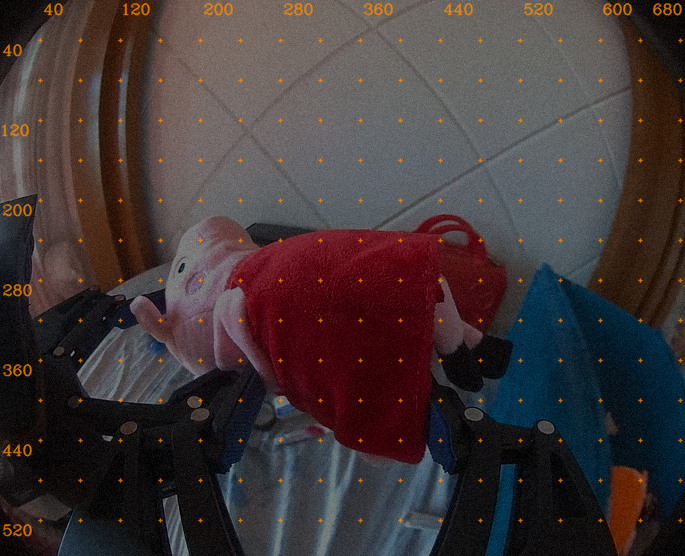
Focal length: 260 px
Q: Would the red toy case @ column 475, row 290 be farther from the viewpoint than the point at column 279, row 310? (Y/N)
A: Y.
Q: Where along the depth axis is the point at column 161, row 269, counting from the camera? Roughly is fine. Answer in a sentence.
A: The range from the camera to the point at column 161, row 269 is 31 inches.
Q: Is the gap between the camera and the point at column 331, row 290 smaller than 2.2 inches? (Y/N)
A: N.
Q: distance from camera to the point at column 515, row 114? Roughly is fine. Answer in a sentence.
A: Looking through the camera, the point at column 515, row 114 is about 16 inches away.
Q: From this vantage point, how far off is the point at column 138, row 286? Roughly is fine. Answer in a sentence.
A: The range from the camera to the point at column 138, row 286 is 27 inches.
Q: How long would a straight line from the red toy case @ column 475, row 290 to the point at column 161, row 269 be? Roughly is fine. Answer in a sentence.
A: A straight line from the red toy case @ column 475, row 290 to the point at column 161, row 269 would be 37 inches long.
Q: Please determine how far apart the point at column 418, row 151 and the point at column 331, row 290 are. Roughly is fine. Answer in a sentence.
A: The distance from the point at column 418, row 151 to the point at column 331, row 290 is 23 inches.
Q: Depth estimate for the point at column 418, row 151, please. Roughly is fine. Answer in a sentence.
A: In camera coordinates, the point at column 418, row 151 has a depth of 21 inches.
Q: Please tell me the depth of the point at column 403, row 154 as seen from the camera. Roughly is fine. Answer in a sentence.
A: Along the camera's viewing axis, the point at column 403, row 154 is 22 inches out.
